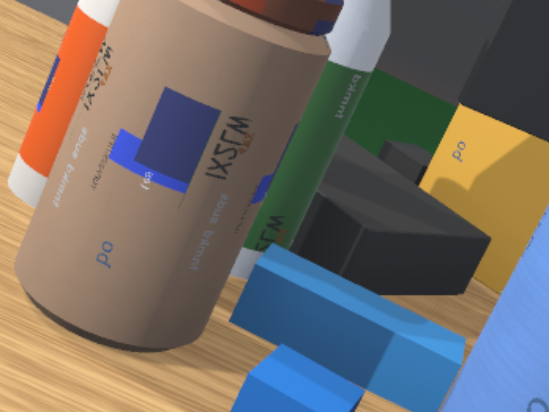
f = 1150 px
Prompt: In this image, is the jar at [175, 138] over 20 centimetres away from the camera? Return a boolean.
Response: True

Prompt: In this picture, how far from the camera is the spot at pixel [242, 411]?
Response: 37.4 centimetres

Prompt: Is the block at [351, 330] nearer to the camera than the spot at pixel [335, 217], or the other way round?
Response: The block at [351, 330]

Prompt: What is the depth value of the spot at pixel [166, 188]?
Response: 39.6 centimetres

